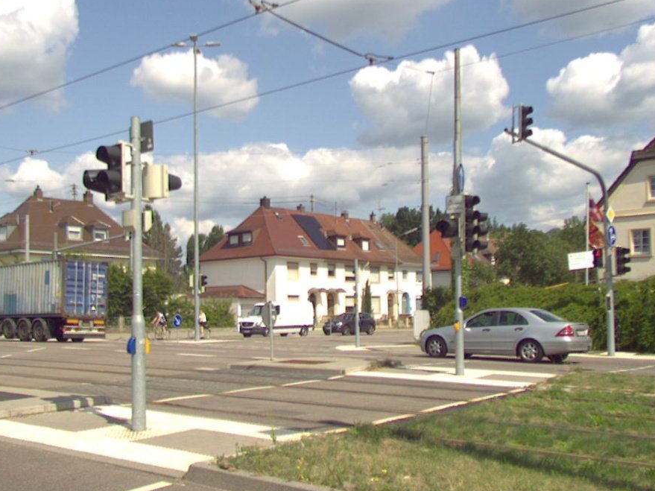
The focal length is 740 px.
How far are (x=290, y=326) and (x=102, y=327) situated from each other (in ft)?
59.9

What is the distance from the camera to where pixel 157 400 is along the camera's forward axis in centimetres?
1089

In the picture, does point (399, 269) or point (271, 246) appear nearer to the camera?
point (271, 246)

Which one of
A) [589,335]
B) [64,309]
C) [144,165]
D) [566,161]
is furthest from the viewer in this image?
[64,309]

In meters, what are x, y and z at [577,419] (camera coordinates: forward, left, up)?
(9.38, -2.99, -2.06)

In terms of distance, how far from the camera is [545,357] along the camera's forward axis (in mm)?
19343

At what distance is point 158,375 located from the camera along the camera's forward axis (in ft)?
50.1

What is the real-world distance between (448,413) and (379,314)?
2590 inches

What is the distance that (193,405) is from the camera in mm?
10452

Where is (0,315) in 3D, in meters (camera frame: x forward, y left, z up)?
(34.76, 16.09, -3.32)

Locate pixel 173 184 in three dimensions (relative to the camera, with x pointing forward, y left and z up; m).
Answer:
(8.65, 1.84, 0.70)

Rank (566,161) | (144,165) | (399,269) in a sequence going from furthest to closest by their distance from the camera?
(399,269)
(566,161)
(144,165)

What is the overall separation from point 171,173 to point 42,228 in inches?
2116

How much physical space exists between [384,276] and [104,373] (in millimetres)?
60885

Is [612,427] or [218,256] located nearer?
[612,427]

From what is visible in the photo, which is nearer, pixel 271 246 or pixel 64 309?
pixel 64 309

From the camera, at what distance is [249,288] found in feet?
213

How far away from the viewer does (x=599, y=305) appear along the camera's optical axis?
25370mm

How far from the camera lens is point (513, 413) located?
9579 mm

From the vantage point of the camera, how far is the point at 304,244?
68811mm

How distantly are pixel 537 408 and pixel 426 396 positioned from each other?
6.21ft

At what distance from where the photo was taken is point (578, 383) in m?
13.1

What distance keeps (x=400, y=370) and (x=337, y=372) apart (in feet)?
5.13
